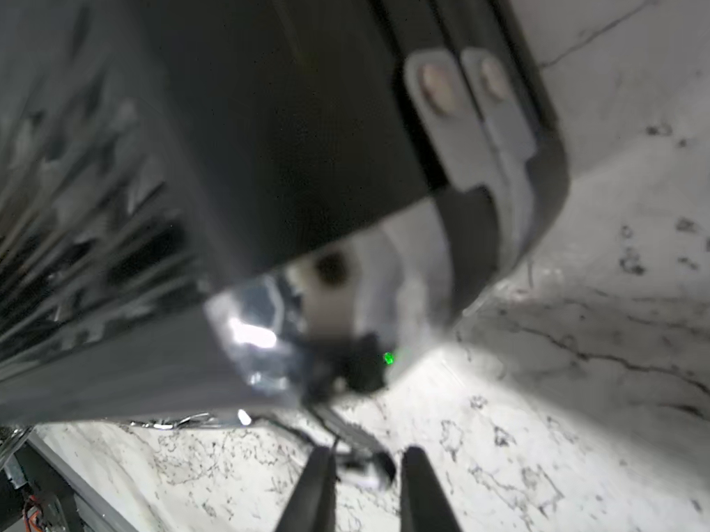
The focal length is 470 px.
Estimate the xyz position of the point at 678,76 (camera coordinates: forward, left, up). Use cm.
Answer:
(6.9, -5.1, 2.8)

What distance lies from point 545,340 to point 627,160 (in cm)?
3.9

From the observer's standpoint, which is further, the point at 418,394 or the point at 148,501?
the point at 148,501

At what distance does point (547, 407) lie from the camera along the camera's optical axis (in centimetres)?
10.5

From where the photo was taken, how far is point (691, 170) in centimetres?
7.3

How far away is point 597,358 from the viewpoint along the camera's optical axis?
9.4cm

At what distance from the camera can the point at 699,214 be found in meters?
0.075

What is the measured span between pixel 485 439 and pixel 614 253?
2.19 inches

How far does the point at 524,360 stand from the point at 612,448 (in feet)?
0.076

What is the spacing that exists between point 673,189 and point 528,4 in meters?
0.039

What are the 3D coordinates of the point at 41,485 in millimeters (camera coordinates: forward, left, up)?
(392, 243, -157)

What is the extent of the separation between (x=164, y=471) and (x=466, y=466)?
184 millimetres

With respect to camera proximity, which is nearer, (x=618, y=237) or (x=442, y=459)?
(x=618, y=237)

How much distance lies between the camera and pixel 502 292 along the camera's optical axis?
10.2 cm

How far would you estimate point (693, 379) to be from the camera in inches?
3.34

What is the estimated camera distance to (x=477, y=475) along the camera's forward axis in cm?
12.4

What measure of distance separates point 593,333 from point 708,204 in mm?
31

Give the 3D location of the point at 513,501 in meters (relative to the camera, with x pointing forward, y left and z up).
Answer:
(0.119, -0.039, -0.053)

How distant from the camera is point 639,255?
0.083m

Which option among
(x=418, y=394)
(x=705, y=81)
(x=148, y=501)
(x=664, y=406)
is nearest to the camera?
(x=705, y=81)

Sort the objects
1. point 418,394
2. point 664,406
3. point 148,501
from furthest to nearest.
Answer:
point 148,501 > point 418,394 > point 664,406

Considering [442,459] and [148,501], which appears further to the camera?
[148,501]

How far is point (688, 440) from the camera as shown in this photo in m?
0.089
